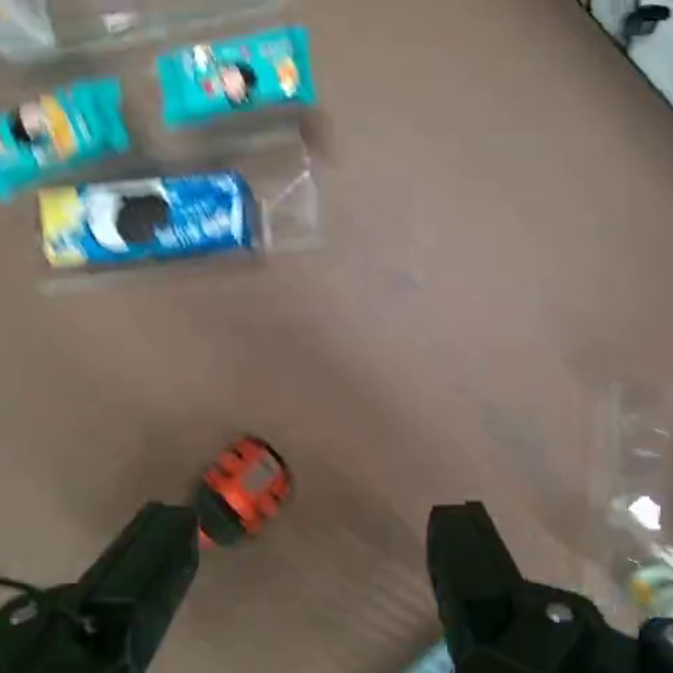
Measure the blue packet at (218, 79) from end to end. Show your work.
Physical span ~ 12.0 cm
Edges: (161, 89), (310, 63)
Span in the image = sqrt((310 - 161)**2 + (89 - 63)**2) = 151 px
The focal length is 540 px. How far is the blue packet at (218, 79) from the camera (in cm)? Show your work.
Distance from the camera = focal length * physical span / span in the image = 540 * 12.0 / 151 = 42.9 cm
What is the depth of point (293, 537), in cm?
57.9
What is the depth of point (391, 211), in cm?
54.1
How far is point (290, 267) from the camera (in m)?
0.551
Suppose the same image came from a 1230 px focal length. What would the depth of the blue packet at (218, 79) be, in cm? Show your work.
Distance from the camera = focal length * physical span / span in the image = 1230 * 12.0 / 151 = 97.7 cm
